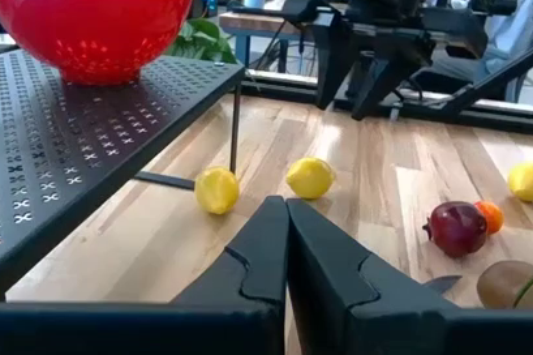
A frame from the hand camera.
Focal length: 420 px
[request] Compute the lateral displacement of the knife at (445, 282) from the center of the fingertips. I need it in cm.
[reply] 15.1 centimeters right
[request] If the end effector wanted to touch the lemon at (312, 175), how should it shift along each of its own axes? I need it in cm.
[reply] 5.8 centimeters right; 12.3 centimeters down; 31.8 centimeters forward
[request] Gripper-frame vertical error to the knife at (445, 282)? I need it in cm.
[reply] 16.2 centimeters down
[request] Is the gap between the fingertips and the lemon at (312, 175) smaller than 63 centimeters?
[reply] yes
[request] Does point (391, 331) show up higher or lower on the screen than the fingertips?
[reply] lower
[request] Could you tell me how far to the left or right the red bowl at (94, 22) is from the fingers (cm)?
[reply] 10.8 centimeters left
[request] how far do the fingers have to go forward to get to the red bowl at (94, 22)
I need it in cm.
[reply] approximately 18.5 centimeters
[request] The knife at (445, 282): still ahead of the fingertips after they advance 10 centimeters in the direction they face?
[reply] yes
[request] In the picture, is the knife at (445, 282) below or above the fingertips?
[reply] below
